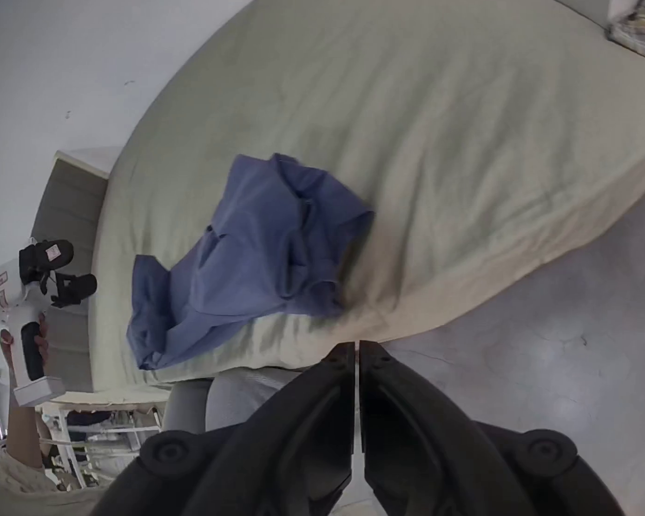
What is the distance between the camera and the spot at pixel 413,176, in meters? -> Around 0.207 meters.
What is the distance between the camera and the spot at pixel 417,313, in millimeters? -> The camera is 223 millimeters from the spot at pixel 417,313.
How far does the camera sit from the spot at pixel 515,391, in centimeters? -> About 45.7 centimeters from the camera.
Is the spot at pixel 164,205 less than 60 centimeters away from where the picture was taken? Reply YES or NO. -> YES
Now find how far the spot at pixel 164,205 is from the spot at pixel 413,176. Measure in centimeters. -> I get 47.4 centimeters.
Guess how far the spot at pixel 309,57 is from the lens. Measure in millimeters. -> I'd estimate 331 millimeters.
